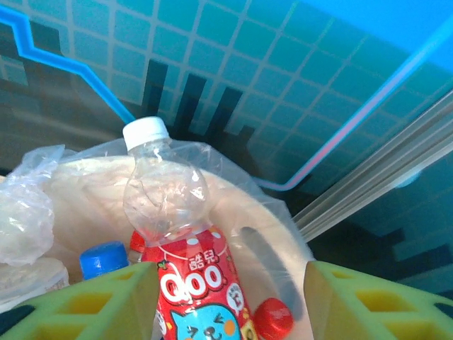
Input: Tap the red cap at pixel [272, 318] on its side nearest the bottle at pixel [202, 304]. Does it scoot left or right as the camera sees it?
1: right 2: left
Output: 1
Input: If this photo were flipped upside down, would the red cap at pixel [272, 318] appear below the blue cap at pixel [106, 258]?
1: yes 2: no
Output: 2
Input: If someone wants to set a spoon beside the blue cap at pixel [106, 258] on the side opposite the gripper, which side, right or left, in the camera's view should they use?
1: left 2: right
Output: 1
Input: In top-left-origin pixel coordinates, is the y of the blue cap at pixel [106, 258] minus the y of the red cap at pixel [272, 318] negative or positive?
1: positive 2: negative
Output: 2
Input: Which arrow key, right or left, moves a cursor on this image from the blue cap at pixel [106, 258] toward the bottle at pixel [202, 304]?
1: right 2: left
Output: 1
